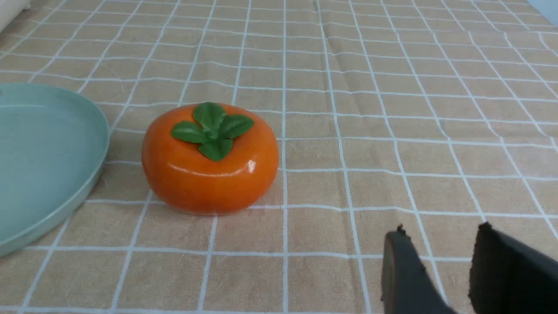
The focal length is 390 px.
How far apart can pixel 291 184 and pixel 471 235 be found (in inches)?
5.06

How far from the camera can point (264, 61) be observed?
43.5 centimetres

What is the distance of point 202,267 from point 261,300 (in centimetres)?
4.2

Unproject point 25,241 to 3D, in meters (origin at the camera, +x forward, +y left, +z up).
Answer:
(0.240, 0.158, -0.047)

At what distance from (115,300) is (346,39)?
0.386 m

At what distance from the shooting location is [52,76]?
39.0 centimetres

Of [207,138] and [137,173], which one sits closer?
[207,138]

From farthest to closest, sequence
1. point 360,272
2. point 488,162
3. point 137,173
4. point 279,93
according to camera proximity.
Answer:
point 279,93 > point 488,162 > point 137,173 > point 360,272

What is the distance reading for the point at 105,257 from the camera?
0.243 meters

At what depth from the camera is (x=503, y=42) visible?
49.6cm

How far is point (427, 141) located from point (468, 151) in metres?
0.033

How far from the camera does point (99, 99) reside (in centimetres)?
36.6

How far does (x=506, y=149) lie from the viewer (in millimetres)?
340

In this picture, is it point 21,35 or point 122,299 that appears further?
point 21,35

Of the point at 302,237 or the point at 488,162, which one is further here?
the point at 488,162

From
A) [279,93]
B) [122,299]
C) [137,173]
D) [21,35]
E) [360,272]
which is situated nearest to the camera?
[122,299]

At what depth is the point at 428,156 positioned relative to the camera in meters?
0.329

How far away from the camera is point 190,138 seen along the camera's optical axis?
244 millimetres

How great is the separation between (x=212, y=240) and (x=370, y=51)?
31.1cm

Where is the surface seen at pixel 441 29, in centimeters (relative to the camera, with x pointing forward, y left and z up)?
(51.7, -20.1, 17.6)

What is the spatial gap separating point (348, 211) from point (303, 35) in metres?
0.282

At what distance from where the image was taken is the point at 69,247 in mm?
247

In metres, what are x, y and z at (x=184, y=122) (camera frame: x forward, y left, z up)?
(0.251, 0.065, 0.026)
